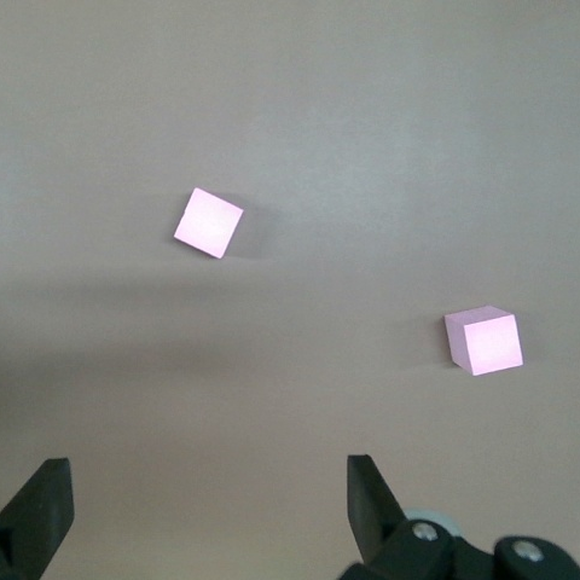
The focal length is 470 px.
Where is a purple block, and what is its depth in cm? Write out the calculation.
Pixel: (485, 343)
Endpoints: (450, 347), (517, 332)
Size in pixels = √((517 - 450)² + (347 - 332)²) = 69 px
Physical size ≈ 7.7 cm
Depth = focal length · physical size / size in pixels = 470 · 7.7 / 69 = 52.4 cm
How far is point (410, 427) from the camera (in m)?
0.615
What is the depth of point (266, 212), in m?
0.581
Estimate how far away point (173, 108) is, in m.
0.567
